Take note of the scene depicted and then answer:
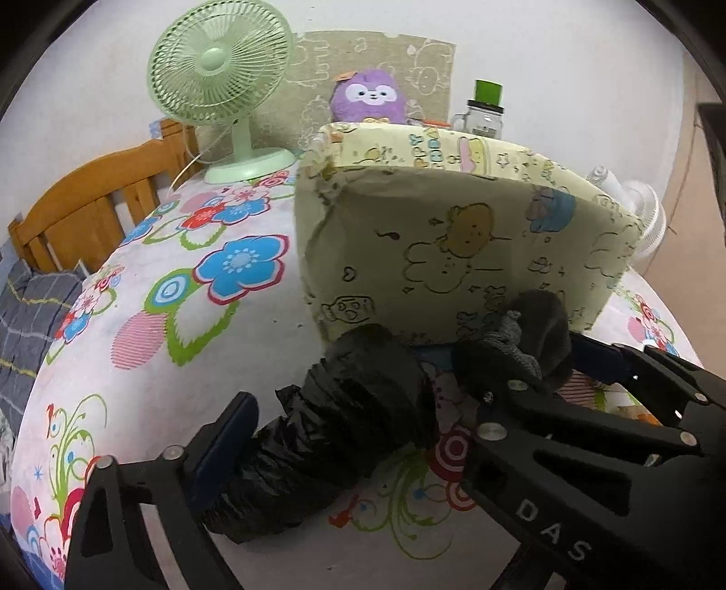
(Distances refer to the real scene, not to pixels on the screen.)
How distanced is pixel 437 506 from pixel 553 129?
854 mm

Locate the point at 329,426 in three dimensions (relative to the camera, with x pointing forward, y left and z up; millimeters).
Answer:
(94, 13, -39)

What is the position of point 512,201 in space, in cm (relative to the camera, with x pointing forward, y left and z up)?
(8.8, -5.5, 4.3)

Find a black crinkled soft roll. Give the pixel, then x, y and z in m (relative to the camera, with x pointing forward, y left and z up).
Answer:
(345, 436), at (0.093, 0.007, -0.042)

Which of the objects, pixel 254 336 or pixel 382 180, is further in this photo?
pixel 254 336

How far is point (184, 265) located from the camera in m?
0.215

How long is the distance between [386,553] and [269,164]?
19.79 inches

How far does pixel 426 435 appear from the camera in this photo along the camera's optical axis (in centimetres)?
9.5

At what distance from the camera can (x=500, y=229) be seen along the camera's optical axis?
0.096m

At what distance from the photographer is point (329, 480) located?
88 mm

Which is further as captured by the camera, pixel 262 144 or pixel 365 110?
pixel 262 144

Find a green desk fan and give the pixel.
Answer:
(218,68)

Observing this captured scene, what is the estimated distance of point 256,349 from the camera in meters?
0.155

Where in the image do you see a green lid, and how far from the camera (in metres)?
(488, 93), 0.350 metres

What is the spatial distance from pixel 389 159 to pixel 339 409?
200mm

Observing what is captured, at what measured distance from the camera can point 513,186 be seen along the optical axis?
8.5 cm

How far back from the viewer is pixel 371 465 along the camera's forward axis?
96mm

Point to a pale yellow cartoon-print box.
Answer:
[454,236]

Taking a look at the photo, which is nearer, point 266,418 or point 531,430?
point 531,430

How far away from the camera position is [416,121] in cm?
44.7

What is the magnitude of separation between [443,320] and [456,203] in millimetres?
63
